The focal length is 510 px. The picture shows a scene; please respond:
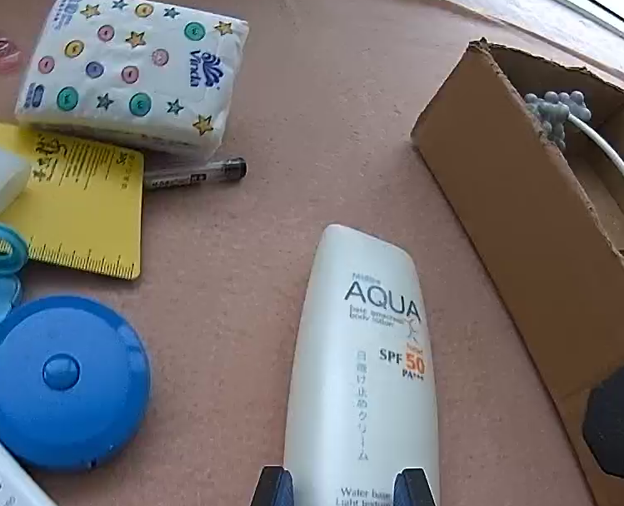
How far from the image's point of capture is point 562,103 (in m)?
0.248

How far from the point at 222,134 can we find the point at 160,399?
9.1 cm

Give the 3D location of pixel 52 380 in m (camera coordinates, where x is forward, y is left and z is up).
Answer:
(0.120, 0.069, -0.031)

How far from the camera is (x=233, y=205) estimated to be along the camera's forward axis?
0.632 ft

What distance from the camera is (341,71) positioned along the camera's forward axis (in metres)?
0.277

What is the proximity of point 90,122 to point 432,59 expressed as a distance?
246 millimetres

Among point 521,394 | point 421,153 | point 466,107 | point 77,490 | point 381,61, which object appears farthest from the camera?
point 381,61

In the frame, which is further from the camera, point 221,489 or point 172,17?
point 172,17

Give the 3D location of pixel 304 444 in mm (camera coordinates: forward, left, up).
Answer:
(126, 2, -49)

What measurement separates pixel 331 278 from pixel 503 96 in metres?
0.110

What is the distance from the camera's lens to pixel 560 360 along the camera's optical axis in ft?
0.609

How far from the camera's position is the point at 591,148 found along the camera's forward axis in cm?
31.9

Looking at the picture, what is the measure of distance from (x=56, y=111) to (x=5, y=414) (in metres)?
0.098

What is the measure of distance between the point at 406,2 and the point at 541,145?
9.95 inches

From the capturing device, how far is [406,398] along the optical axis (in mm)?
137

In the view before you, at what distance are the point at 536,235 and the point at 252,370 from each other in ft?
0.399

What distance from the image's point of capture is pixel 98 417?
0.120 meters

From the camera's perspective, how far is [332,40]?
0.967ft

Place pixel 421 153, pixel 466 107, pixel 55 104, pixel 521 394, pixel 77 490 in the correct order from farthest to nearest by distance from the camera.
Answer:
pixel 421 153 > pixel 466 107 > pixel 521 394 > pixel 55 104 > pixel 77 490

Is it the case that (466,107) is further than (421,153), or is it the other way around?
(421,153)

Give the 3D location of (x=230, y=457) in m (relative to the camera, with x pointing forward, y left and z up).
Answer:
(0.138, 0.024, -0.058)

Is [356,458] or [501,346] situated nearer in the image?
[356,458]

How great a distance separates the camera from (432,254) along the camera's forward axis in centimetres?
21.6
